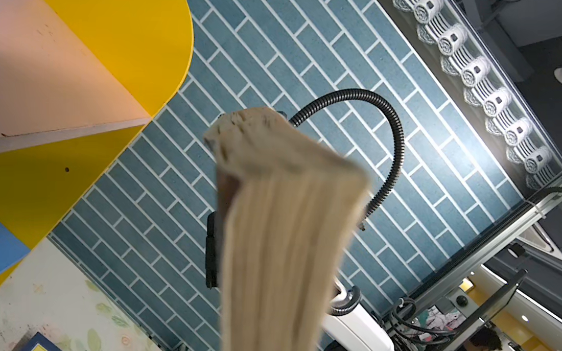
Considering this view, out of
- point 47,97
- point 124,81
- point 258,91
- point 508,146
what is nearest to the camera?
point 47,97

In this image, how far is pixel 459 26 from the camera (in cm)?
73.5

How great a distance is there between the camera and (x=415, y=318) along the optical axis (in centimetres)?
81.3

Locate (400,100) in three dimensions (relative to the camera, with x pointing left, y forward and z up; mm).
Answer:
(-246, 762, 144)

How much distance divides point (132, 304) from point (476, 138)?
87.4 cm

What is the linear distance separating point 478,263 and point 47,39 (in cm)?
90.8

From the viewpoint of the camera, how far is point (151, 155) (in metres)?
0.754

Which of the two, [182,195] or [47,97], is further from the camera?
[182,195]

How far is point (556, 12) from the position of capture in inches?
92.98

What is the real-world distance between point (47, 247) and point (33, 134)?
2.069 ft

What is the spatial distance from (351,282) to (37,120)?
76.3 cm

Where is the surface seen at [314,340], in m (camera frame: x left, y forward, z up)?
(-0.008, 0.082, -0.037)

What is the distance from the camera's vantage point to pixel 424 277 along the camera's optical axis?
852 mm

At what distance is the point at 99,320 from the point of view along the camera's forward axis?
67.5 centimetres

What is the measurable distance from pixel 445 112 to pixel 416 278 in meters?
0.364

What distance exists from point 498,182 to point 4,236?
3.100 feet

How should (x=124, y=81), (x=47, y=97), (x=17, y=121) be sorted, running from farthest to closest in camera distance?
1. (x=124, y=81)
2. (x=47, y=97)
3. (x=17, y=121)

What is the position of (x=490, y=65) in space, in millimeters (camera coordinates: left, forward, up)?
(-418, 754, 205)

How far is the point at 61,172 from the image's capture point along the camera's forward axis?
449 millimetres

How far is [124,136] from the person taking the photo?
0.448 m

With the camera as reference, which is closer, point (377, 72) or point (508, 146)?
point (377, 72)

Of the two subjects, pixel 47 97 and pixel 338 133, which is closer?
pixel 47 97

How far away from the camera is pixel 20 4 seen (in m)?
0.330
